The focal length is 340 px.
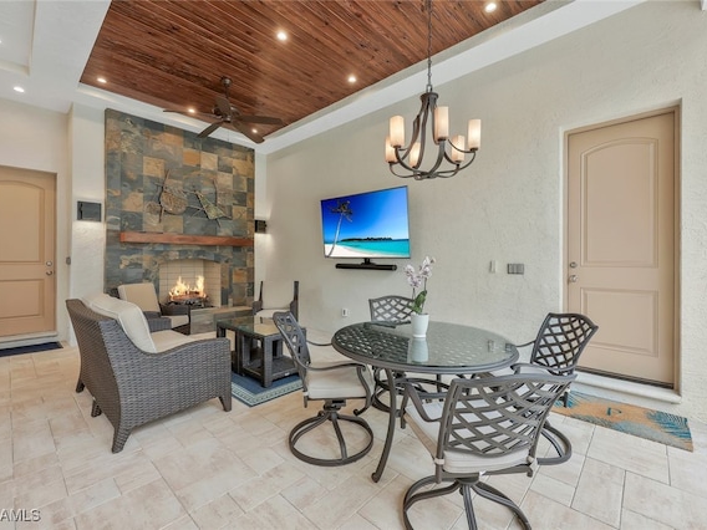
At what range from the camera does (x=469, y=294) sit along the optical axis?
3.51 meters

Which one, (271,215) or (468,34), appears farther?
(271,215)

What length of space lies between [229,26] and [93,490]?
3492mm

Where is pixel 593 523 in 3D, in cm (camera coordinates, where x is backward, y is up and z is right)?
(-152, -117, 109)

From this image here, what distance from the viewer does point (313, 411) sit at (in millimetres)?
2612

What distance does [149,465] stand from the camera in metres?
1.92

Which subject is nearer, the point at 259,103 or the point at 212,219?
the point at 259,103

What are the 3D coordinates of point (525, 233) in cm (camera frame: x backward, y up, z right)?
(-313, 30, 161)

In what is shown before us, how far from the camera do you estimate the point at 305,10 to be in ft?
9.04

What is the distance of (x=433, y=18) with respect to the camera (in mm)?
2824

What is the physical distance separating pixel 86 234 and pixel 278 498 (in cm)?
444

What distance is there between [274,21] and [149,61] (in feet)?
5.12

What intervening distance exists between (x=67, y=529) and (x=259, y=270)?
4.90 metres

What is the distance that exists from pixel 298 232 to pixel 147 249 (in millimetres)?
2239

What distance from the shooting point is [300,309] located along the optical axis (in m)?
5.55

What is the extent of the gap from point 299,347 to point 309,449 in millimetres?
622

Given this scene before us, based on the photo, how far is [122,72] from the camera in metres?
3.72

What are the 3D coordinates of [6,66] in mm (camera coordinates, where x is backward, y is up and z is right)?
(-3542, 2108, -3680)

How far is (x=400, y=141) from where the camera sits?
2.30 meters

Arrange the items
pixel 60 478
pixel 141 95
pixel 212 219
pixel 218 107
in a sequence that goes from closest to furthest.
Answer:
pixel 60 478 → pixel 218 107 → pixel 141 95 → pixel 212 219

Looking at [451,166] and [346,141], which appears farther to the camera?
[346,141]

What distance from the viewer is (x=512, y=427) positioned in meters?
1.34

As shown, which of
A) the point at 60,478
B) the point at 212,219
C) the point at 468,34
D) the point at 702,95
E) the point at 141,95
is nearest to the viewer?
the point at 60,478
